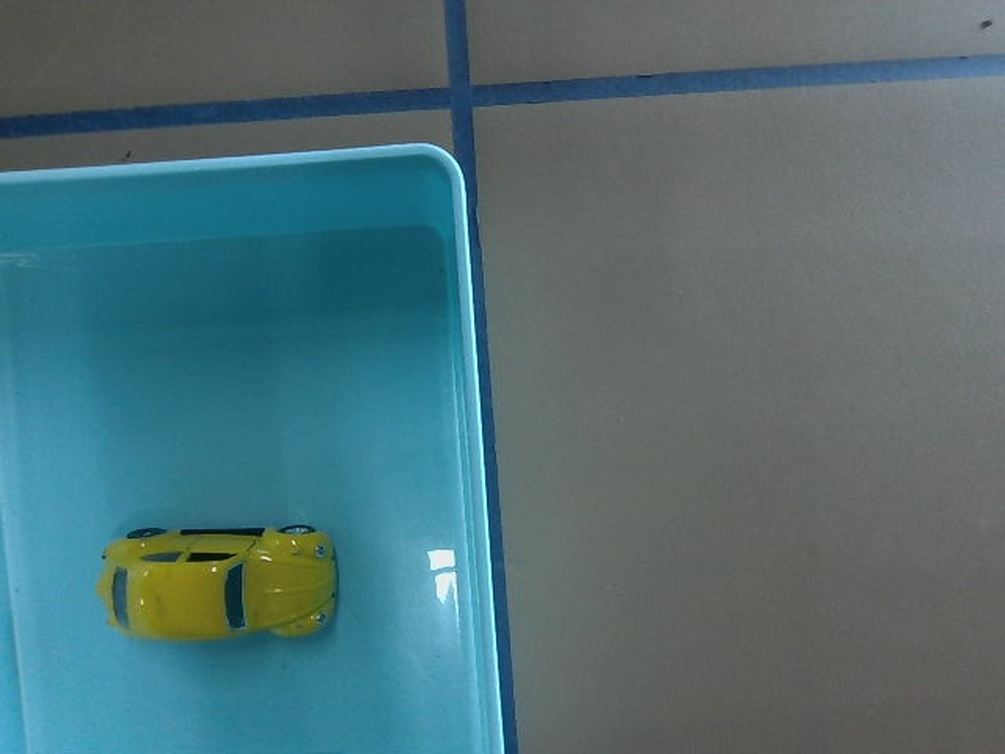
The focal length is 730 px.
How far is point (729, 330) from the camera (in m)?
0.358
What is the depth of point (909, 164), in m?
0.357
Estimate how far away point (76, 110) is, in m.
0.342
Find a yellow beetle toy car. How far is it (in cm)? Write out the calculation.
Location: (220, 583)
Endpoints: (98, 588), (336, 580)
Span in the image = sqrt((336 - 98)^2 + (588 - 580)^2) = 238 px
Actual span ≈ 10.4 cm
Distance = focal length * actual span / span in the image = 730 * 10.4 / 238 = 31.9 cm
